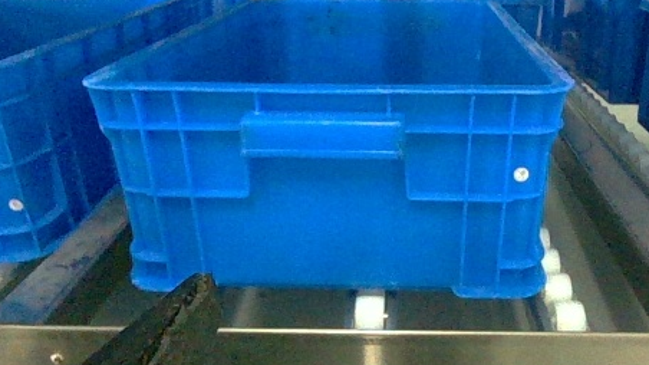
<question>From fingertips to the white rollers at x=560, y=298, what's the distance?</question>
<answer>375 mm</answer>
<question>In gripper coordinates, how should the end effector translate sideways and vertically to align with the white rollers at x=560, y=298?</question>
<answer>right: 112 mm, then down: 242 mm</answer>
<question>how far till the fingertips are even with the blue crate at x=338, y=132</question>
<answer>243 mm</answer>
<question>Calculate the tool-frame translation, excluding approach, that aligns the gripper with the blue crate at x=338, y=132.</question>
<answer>left: 50 mm, then down: 89 mm</answer>
